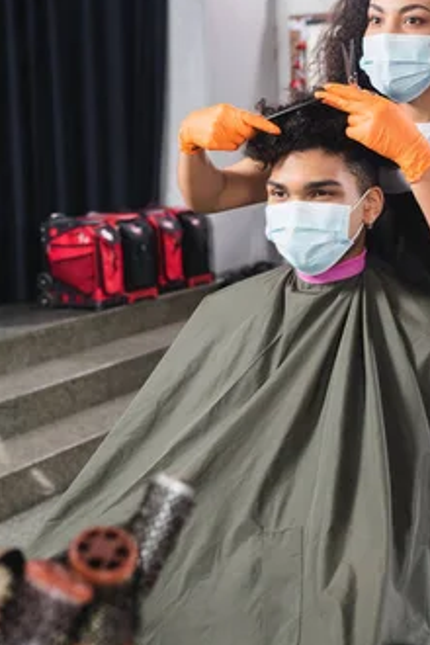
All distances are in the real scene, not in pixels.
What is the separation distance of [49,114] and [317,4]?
6.02 ft

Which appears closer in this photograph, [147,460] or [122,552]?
[122,552]

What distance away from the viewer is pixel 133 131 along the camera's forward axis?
586 cm

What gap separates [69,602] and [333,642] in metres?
0.64

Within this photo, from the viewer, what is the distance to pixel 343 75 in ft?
5.90

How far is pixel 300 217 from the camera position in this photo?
152 centimetres

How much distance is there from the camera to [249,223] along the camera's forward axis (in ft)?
20.8

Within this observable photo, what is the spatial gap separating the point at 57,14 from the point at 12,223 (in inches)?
41.0

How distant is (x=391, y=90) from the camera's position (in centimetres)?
164

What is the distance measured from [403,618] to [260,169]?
767 millimetres

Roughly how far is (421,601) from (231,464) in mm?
289

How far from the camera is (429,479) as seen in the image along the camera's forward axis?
4.44 feet

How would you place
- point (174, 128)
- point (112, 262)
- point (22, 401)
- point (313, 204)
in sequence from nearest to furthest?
point (313, 204)
point (22, 401)
point (112, 262)
point (174, 128)

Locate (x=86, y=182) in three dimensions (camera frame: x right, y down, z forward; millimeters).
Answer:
(-655, -715, 5634)

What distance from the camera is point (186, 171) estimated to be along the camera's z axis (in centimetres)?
167

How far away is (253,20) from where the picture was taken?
6152mm

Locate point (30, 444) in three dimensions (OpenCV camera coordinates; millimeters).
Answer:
(-653, 432, 3886)

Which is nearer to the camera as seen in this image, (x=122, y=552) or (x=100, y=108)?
(x=122, y=552)

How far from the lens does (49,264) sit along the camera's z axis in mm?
5028

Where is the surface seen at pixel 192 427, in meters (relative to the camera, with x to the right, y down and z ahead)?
(-0.03, 0.14, 1.49)

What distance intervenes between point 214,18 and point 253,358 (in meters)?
4.58

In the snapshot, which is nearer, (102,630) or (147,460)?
(102,630)

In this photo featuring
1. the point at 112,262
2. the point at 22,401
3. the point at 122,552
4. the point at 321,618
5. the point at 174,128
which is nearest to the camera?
the point at 122,552
